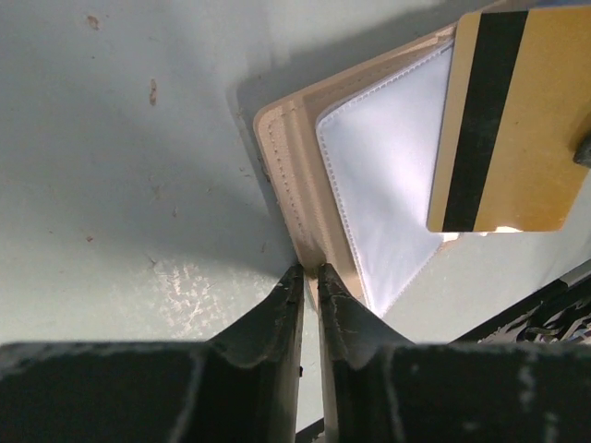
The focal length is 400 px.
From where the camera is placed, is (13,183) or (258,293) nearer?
(13,183)

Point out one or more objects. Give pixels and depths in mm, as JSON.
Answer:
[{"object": "card holder", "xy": [288, 157], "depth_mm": 114}, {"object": "pockets", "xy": [389, 185], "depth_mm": 138}, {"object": "credit card", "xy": [555, 121], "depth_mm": 127}]

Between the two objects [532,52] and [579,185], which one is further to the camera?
[579,185]

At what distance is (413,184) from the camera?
0.144 meters

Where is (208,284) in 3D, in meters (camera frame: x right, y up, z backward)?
(-0.029, -0.021, -0.134)

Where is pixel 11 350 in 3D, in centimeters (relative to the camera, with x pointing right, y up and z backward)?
(-2.5, -1.1, -3.5)

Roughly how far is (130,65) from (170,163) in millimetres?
25

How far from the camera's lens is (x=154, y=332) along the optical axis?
0.136 m

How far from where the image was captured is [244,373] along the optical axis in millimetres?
43

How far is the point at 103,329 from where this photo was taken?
125mm

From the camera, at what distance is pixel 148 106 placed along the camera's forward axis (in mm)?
93

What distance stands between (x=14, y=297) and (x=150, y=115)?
60 millimetres

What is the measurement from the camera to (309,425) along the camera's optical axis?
0.795ft

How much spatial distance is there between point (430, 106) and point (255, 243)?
0.237 ft

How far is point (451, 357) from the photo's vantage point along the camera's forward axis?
33 mm

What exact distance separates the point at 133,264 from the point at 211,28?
68 mm

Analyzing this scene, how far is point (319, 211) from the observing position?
0.130 metres

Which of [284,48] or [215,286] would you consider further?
[215,286]
